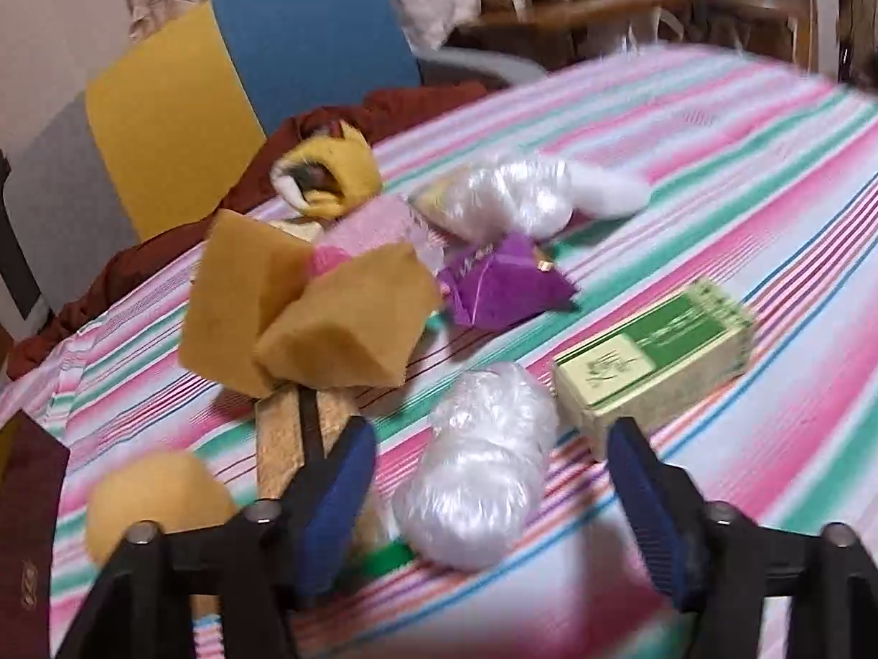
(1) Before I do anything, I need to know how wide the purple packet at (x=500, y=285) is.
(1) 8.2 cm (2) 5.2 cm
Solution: (2)
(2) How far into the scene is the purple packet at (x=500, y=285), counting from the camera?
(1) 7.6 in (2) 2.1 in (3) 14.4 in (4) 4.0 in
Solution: (1)
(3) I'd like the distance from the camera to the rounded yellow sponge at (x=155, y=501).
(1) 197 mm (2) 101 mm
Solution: (2)
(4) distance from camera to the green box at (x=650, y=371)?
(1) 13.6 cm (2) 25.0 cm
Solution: (1)
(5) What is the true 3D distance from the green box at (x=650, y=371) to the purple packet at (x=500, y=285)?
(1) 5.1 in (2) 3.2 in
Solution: (2)
